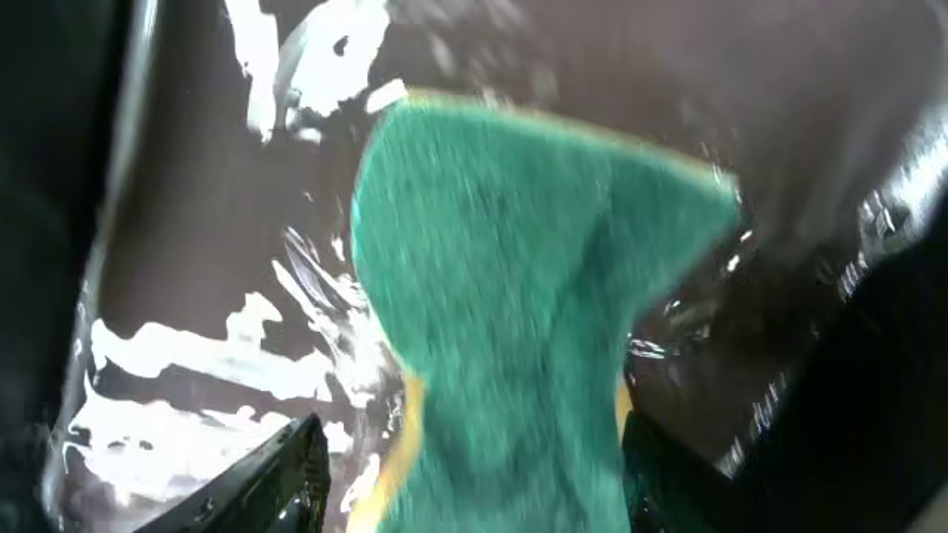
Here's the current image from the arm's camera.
1. In 3D, how far are the fingertips from the teal-and-yellow sponge @ (x=519, y=282)?
about 33 millimetres
